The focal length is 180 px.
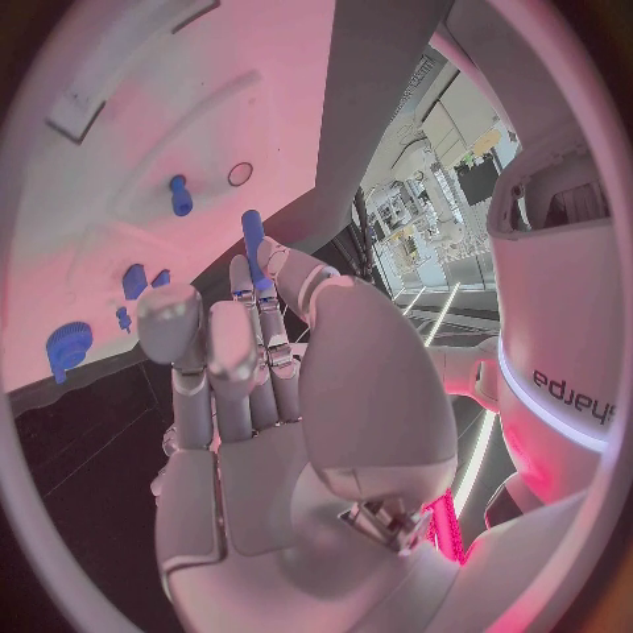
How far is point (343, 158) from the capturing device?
20.6 centimetres

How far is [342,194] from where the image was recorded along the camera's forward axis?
1.048 ft

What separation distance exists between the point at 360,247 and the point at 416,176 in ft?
8.999

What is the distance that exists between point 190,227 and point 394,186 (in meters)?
3.630

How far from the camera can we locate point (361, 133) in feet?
0.567

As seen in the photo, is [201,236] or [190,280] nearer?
[201,236]

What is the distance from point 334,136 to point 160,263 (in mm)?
208

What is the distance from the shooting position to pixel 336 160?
20.1cm

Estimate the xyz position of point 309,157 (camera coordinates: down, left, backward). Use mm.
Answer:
(-139, 1, -166)

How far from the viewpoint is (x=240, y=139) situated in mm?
97

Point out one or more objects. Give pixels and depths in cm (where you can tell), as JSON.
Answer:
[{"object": "board", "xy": [158, 119]}, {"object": "short blue peg", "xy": [180, 197], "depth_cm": 8.5}]

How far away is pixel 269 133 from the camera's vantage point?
0.110 meters

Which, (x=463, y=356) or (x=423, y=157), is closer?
(x=463, y=356)

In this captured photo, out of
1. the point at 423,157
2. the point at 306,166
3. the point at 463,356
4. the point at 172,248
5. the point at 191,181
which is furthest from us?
the point at 423,157

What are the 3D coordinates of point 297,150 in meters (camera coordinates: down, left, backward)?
(-0.130, 0.013, -0.146)

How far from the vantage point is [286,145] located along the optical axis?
13.2cm

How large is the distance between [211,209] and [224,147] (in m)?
0.054

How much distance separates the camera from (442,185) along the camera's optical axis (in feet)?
6.969
